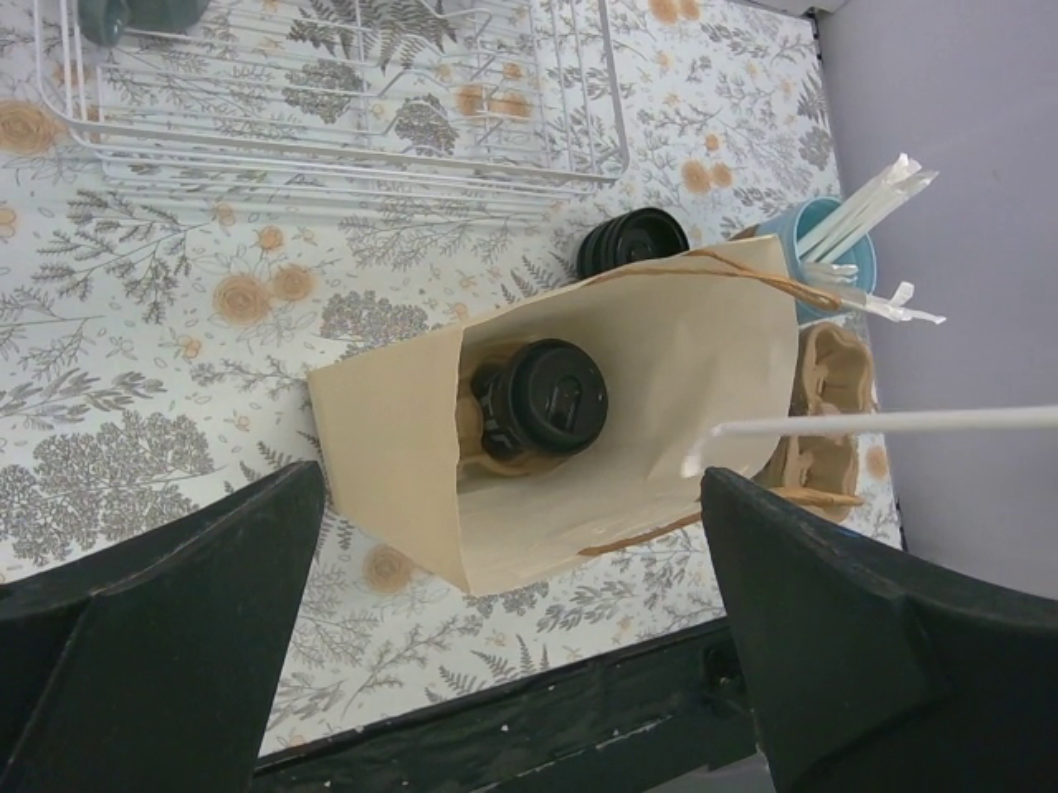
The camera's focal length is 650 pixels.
Operator: If the photo were mistakenly rotated 180 degrees and then flipped top-to-bottom, which side of centre would the bag at (691, 346) be on, left or right?
Robot: left
Operator: Which way should the gripper drift, right or left, to steer clear of the bag at (691, 346)?
Robot: left
